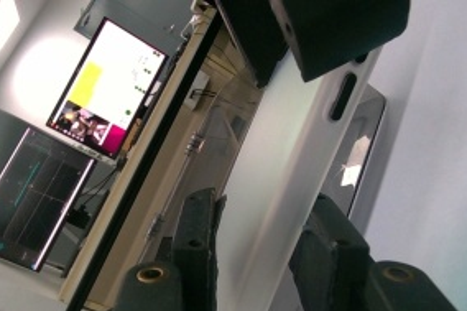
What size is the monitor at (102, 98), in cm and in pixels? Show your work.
True size ≈ 62.6 cm
Opposite edges: (77, 146), (137, 36)
Size in the image = √((137 − 77)² + (146 − 36)²) = 125 px
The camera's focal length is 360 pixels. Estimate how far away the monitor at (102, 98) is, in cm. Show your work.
Distance = focal length × true size ÷ size in the image = 360 × 62.6 ÷ 125 = 180.3 cm
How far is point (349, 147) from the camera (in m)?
0.278
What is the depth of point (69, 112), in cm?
170.4
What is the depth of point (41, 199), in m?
1.715
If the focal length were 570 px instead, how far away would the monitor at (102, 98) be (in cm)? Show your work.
Distance = focal length × true size ÷ size in the image = 570 × 62.6 ÷ 125 = 285.5 cm
